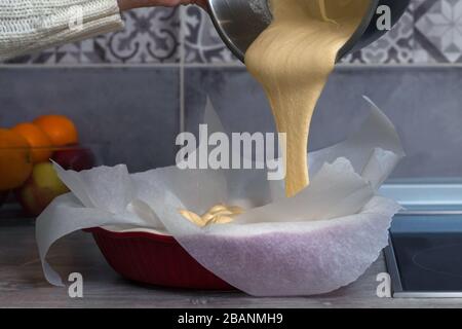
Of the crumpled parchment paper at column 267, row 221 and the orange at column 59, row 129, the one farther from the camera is the orange.
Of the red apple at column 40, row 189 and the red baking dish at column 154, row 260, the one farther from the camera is the red apple.
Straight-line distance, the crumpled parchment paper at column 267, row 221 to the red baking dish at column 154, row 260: 12 cm.
